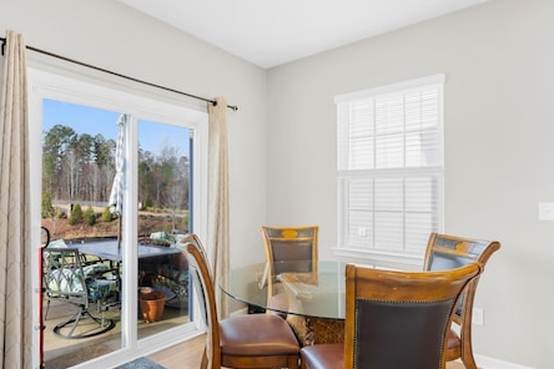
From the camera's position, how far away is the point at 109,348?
8.97 ft

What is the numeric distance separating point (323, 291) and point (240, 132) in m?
2.14

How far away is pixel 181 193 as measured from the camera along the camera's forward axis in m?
3.46

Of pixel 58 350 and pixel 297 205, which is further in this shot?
pixel 297 205

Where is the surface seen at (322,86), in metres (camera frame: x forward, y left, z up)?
(3.93, -0.45, 1.01)

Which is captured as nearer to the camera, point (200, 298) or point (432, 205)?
point (200, 298)

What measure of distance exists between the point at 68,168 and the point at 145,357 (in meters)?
1.63

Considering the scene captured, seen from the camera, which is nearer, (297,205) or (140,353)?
(140,353)

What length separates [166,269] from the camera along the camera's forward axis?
329cm

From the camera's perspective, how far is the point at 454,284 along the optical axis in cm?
142

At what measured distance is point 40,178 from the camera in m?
2.32

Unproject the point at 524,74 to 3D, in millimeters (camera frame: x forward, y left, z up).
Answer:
(2963, -1795, 803)

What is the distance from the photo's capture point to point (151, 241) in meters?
3.11

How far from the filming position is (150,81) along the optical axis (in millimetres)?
3022

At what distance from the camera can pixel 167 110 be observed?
3209mm

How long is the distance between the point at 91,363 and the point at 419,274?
7.97 feet

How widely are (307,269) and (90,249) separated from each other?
1.76 metres

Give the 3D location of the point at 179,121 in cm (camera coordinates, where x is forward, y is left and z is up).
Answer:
(337, 93, 59)

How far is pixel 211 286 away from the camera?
1.98 m

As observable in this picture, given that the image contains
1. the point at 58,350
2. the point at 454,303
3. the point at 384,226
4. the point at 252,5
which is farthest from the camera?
the point at 384,226

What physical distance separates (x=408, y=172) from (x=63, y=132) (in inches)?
114

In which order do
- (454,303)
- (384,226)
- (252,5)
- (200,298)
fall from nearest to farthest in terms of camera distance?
(454,303)
(200,298)
(252,5)
(384,226)

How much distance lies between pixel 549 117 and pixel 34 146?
3.59 meters
